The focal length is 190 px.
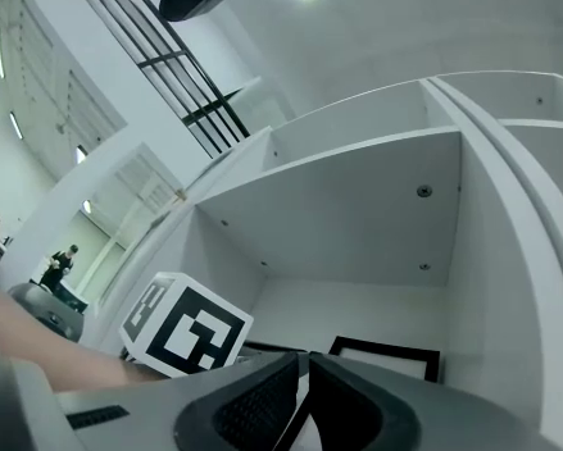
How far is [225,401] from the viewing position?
52 millimetres

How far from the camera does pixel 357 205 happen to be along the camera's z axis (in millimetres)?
207

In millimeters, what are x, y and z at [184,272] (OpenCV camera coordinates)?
(-171, 77, 316)

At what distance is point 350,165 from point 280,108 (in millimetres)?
3542

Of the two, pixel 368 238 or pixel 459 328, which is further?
pixel 368 238

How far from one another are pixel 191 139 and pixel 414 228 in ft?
6.962

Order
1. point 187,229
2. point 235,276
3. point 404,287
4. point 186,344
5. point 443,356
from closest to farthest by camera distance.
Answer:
1. point 186,344
2. point 443,356
3. point 404,287
4. point 187,229
5. point 235,276

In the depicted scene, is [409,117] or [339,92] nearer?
[409,117]

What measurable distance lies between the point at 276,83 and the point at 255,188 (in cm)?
347.9

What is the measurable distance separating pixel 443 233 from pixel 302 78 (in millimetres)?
4002

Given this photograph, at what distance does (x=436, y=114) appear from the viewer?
198 millimetres

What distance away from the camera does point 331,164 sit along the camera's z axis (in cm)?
18.7

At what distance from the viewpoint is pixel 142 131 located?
4.860 feet

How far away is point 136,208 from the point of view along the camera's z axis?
2.614 m

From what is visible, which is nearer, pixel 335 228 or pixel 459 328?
pixel 459 328

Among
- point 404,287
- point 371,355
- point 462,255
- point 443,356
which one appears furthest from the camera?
point 404,287

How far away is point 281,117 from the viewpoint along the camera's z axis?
126.59 inches

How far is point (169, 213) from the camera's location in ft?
1.230

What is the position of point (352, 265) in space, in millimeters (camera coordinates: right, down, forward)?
(113, 64, 291)

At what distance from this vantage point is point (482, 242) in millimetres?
83

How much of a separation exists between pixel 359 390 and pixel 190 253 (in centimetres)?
33.7

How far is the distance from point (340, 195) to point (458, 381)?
0.214m

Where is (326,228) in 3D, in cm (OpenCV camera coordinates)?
(6.0, 0.4, 25.5)
